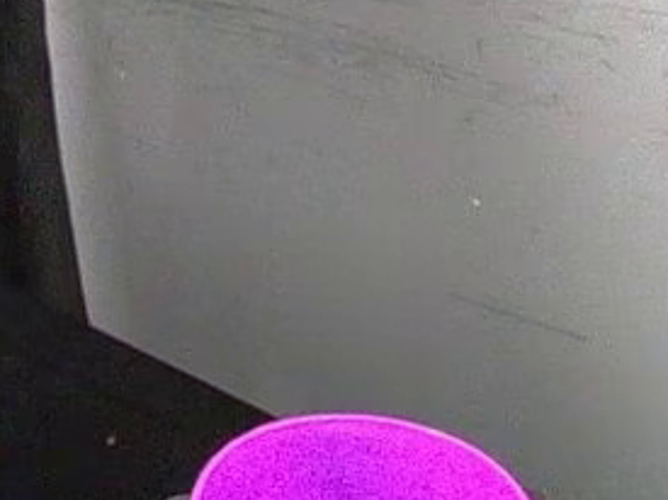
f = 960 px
The offset in depth of the point at (171, 299) relative to the point at (202, 396) is 48.2cm.
From the viewpoint of this photo, the point at (596, 71) is 70.3cm away.
The range from the camera to the point at (183, 307) is 105.9cm.
The segment joining the point at (508, 110) and the point at (596, 71) has a length of 7.7cm.
Taking depth into account, the point at (579, 178) and the point at (618, 76) are 8.5cm apart.
The z-distance from the camera to the point at (508, 110) is 75.2cm.
The direct distance between the point at (183, 307) and the point at (171, 299) works out to 2.0cm.
